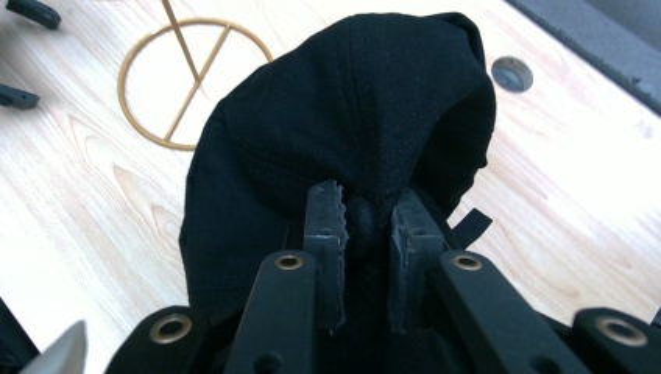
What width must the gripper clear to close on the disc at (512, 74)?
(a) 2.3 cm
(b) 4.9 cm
(b) 4.9 cm
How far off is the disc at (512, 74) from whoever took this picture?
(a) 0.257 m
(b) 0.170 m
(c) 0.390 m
(c) 0.390 m
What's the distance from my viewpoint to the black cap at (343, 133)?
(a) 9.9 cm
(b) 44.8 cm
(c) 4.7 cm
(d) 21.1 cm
(a) 9.9 cm
